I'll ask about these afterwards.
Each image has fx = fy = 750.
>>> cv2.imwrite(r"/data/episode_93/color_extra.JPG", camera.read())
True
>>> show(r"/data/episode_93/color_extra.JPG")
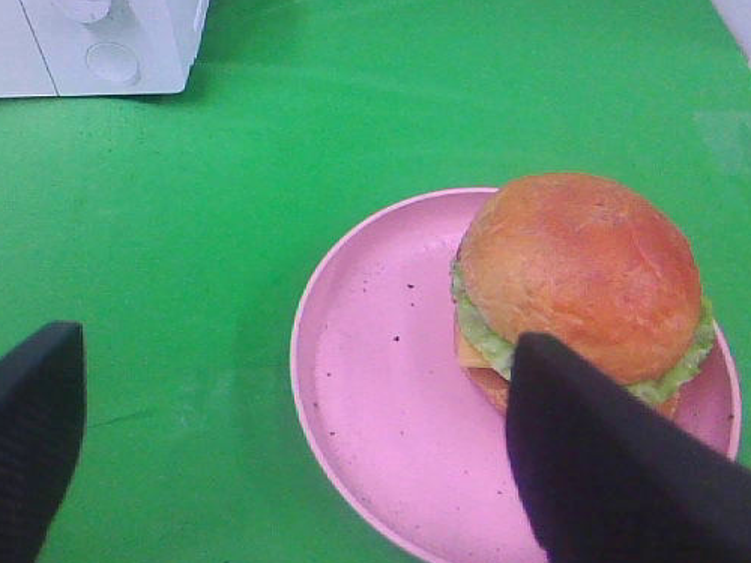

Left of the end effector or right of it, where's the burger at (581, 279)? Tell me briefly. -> I'm going with right.
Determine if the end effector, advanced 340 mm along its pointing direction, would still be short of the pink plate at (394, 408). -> No
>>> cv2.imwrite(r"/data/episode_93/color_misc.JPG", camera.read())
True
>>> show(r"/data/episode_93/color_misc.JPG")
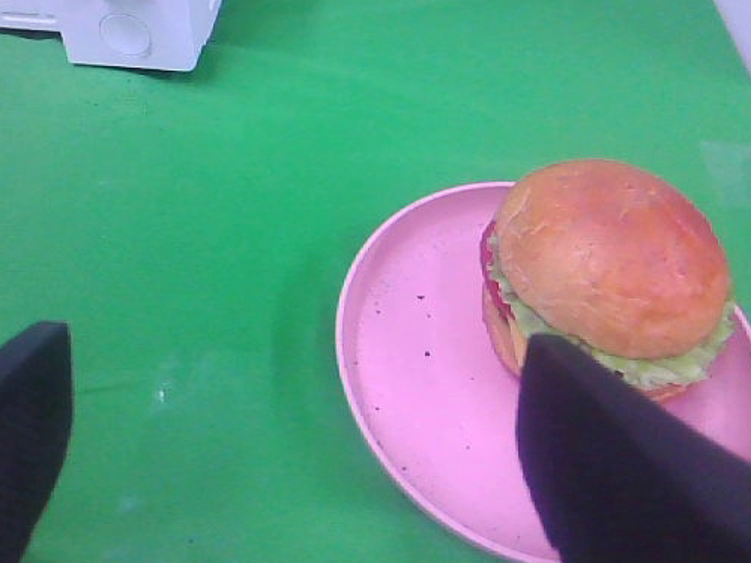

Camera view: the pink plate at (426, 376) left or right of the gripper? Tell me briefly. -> Right.
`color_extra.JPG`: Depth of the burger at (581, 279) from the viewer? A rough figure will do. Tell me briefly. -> I'd say 303 mm.
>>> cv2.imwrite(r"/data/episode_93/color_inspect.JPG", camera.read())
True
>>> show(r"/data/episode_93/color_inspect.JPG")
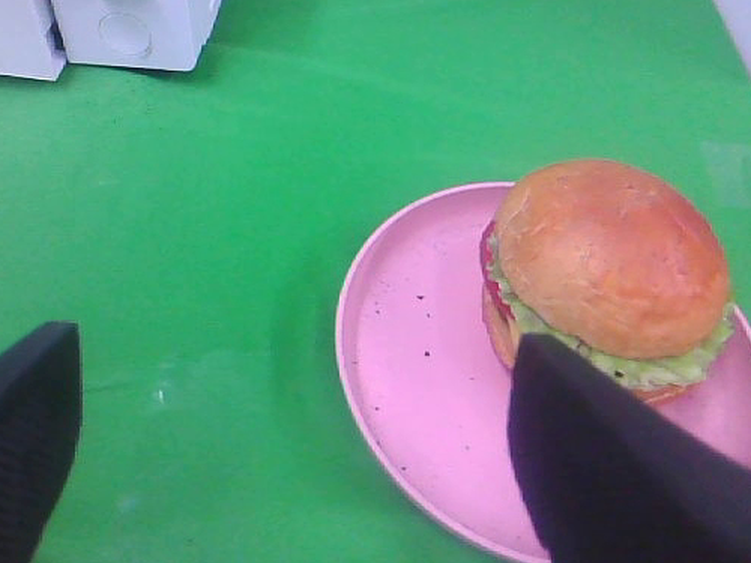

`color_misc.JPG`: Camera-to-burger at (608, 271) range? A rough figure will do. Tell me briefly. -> Roughly 342 mm.
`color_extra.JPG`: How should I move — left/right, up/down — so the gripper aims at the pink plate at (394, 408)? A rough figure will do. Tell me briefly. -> Move 49 mm to the right and 167 mm down.
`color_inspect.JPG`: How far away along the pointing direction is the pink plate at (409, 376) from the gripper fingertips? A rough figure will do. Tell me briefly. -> It's 236 mm.
